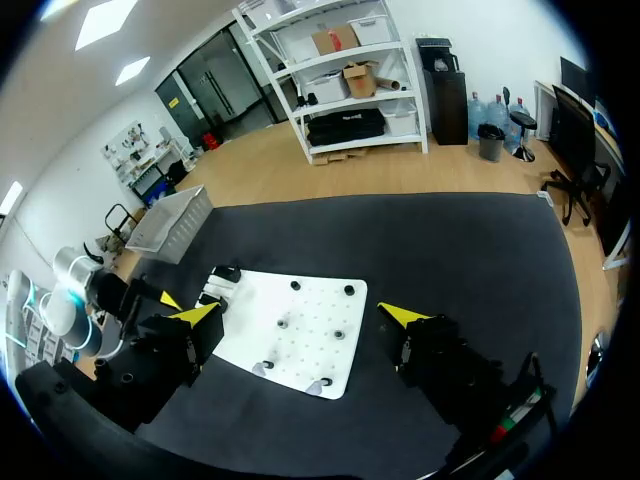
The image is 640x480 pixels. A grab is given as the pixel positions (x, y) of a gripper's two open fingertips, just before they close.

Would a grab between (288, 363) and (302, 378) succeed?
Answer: No

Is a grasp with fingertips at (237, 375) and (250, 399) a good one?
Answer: No

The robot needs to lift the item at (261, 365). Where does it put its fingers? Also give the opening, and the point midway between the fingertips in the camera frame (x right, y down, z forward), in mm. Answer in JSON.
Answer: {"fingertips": [[256, 358], [267, 377]], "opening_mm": 33, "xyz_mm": [-57, 173, 229]}

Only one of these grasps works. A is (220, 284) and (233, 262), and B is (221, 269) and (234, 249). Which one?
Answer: A

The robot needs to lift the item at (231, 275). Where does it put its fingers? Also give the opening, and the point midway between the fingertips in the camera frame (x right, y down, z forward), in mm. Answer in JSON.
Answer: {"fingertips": [[225, 286], [237, 262]], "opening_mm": 51, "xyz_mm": [-135, 74, 362]}

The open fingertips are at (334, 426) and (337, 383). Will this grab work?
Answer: No

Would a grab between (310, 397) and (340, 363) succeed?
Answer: No

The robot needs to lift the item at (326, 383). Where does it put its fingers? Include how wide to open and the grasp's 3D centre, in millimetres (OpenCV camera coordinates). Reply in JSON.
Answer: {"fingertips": [[323, 394], [326, 368]], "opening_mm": 33, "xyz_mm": [21, 170, 200]}

